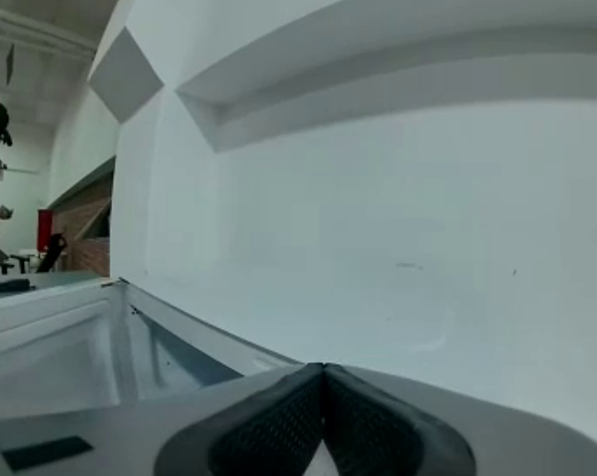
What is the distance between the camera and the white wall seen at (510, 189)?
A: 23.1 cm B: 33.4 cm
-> B
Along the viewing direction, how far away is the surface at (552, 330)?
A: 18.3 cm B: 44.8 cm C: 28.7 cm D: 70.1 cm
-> C
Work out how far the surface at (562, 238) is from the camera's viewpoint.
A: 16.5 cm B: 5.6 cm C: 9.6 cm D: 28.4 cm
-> D
